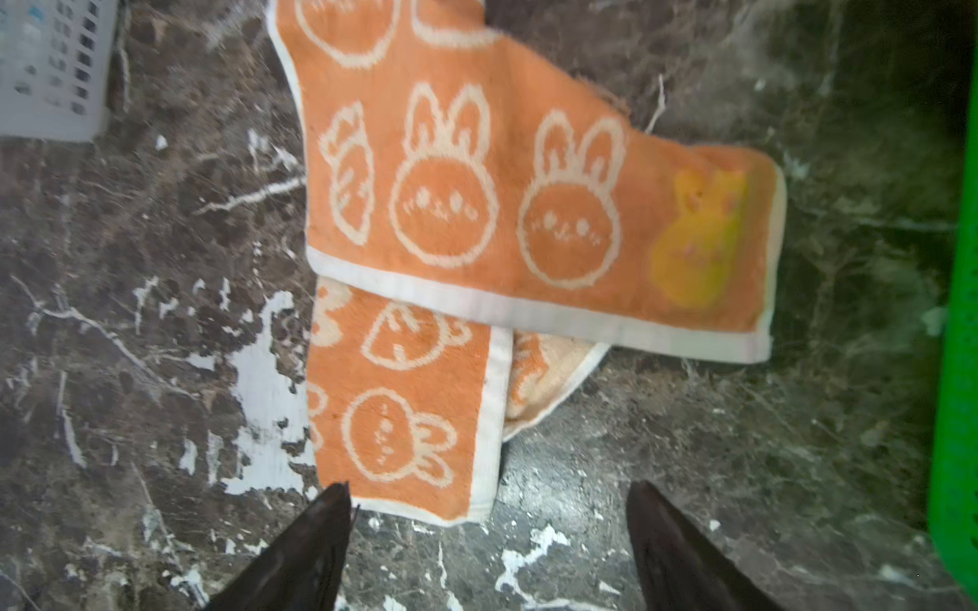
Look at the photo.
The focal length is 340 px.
Input: If the camera rolled a half turn around its lens axis, which side of the image would the yellow bunny be on, right or left?
Output: Left
Input: To set a sponge in the same half of the image as the yellow bunny, should the robot put it in the right or left half?
Output: Right
